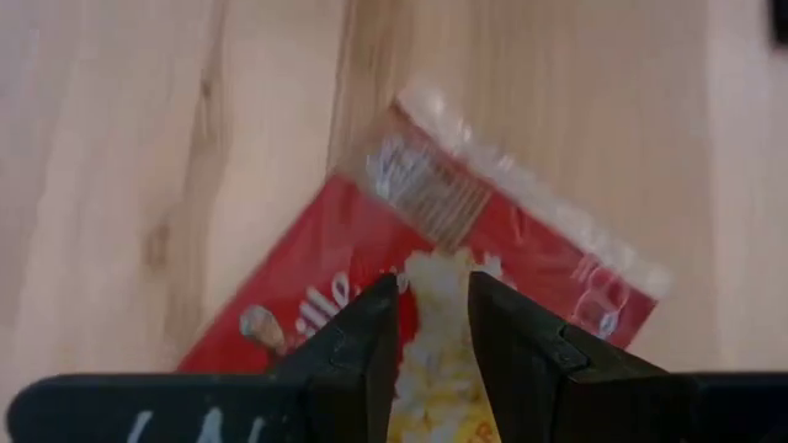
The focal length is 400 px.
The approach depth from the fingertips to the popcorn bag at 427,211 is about 3 cm.
